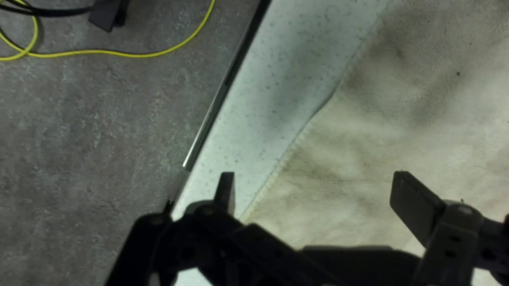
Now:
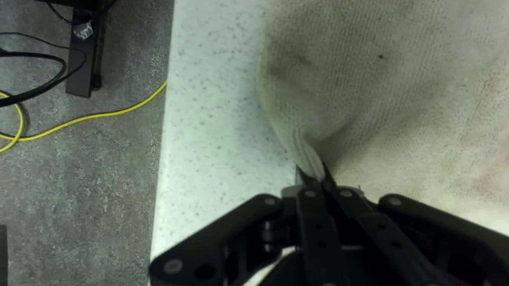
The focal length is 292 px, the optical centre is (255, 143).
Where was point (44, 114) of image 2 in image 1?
[60, 36]
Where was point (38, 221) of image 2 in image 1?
[26, 138]
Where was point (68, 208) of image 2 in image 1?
[60, 134]
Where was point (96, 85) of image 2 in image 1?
[119, 22]
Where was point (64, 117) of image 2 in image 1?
[78, 44]
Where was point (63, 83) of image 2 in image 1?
[87, 11]
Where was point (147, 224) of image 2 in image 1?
[132, 170]
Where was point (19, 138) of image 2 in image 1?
[28, 52]
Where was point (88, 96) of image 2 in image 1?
[109, 30]
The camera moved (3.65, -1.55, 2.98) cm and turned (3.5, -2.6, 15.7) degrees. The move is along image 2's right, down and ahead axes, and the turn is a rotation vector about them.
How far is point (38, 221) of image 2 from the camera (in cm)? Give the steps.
Same point in image 1: (26, 138)
Lens distortion: small
Corrected for the turn = (26, 138) rotated by (-3.5, 2.6, -15.7) degrees = (54, 214)
Parallax in x = 54 - 38 = 16 px
Pixels from centre = 54 - 255 = -201 px
Depth = (focal length · move right - pixels from centre · move ahead) / parallax = (292 · 3.65 - (-201) · 2.98) / 16 = (1065.8 - (-598.98)) / 16 = 1664.78 / 16 = 104.0 cm
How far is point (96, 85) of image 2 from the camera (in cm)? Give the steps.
Same point in image 1: (119, 22)
Lens distortion: small
Corrected for the turn = (119, 22) rotated by (-3.5, 2.6, -15.7) degrees = (113, 82)
Parallax in x = 113 - 96 = 17 px
Pixels from centre = 113 - 255 = -142 px
Depth = (focal length · move right - pixels from centre · move ahead) / parallax = (292 · 3.65 - (-142) · 2.98) / 17 = (1065.8 - (-423.16)) / 17 = 1488.96 / 17 = 87.6 cm
